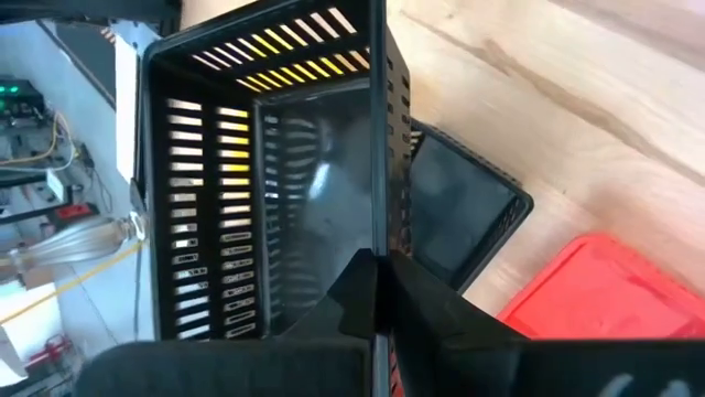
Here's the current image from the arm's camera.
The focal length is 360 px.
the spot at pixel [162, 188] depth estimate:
14.9 cm
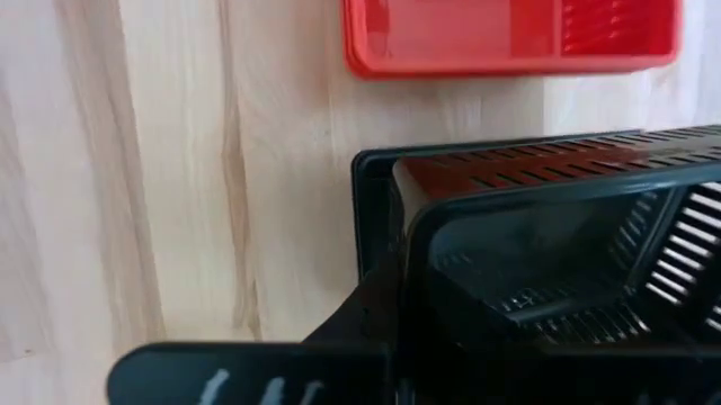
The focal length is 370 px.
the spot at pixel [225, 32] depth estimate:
17.4 cm
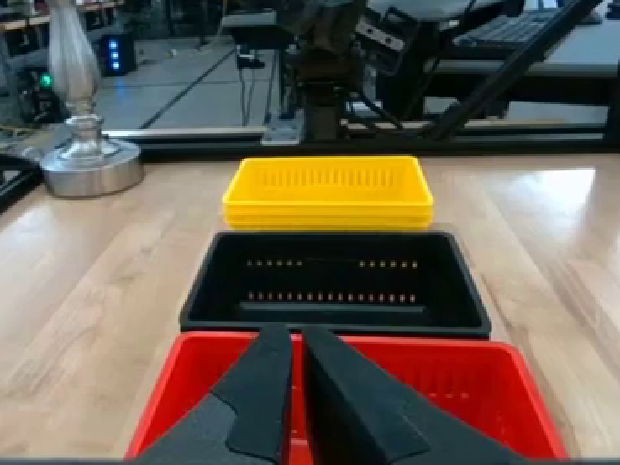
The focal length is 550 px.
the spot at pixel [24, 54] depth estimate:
422.8 cm
